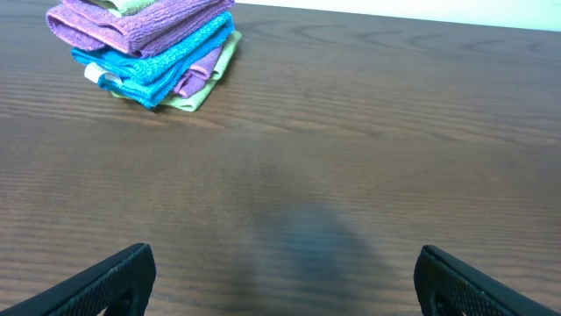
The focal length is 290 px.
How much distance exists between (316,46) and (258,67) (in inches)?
4.42

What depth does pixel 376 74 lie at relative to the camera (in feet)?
1.344

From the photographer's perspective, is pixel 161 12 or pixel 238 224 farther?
pixel 161 12

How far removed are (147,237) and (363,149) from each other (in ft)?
0.729

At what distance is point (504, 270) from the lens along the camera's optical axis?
0.231 m

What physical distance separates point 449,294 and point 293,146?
232 millimetres

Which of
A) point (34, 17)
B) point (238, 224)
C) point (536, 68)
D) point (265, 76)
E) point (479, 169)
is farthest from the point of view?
point (536, 68)

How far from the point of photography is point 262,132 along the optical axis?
1.013 feet

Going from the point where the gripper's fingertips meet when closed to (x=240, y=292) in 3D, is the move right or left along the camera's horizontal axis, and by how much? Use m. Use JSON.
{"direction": "left", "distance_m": 0.029}

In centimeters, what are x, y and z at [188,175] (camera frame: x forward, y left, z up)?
(26.3, 8.7, -1.6)

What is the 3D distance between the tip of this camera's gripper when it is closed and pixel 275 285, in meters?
0.126

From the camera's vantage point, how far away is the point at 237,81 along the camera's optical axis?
36.6 cm

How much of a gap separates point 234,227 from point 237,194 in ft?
0.106

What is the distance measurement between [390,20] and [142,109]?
1.557 ft

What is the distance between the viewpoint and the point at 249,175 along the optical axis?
27.0cm

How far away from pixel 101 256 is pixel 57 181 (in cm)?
9.0

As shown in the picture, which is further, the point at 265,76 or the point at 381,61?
the point at 381,61

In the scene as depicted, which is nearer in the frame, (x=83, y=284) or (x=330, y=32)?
(x=83, y=284)

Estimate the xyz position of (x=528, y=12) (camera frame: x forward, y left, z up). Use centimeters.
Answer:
(58.0, -50.4, 30.0)

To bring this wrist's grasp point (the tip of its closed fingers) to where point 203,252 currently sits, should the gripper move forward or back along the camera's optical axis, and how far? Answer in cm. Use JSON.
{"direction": "forward", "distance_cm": 12.3}

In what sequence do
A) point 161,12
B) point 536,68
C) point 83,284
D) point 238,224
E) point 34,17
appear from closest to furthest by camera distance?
point 83,284 → point 238,224 → point 161,12 → point 34,17 → point 536,68

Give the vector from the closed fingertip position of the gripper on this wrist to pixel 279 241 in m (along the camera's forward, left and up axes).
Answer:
(0.134, 0.002, -0.033)

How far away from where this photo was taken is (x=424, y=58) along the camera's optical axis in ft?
1.495

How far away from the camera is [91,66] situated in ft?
0.847

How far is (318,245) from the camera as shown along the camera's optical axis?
0.757 ft

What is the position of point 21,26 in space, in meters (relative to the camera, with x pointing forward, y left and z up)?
(0.404, 0.373, 0.188)

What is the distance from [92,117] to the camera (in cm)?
30.1
